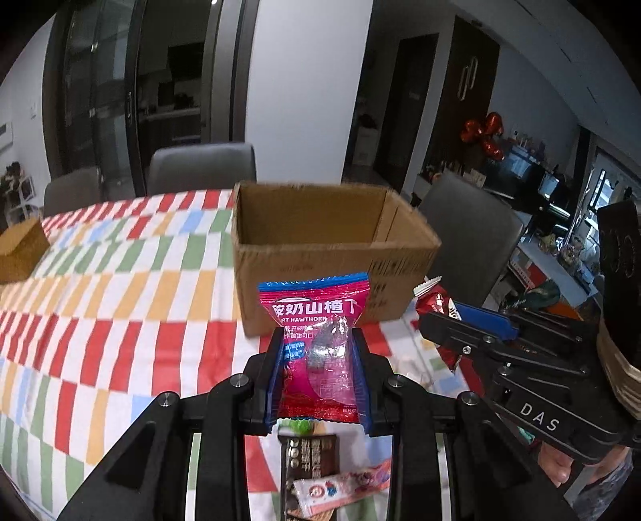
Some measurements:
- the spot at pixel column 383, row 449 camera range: 218 mm
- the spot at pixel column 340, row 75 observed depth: 1012 mm
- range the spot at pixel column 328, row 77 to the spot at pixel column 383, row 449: 1477 mm
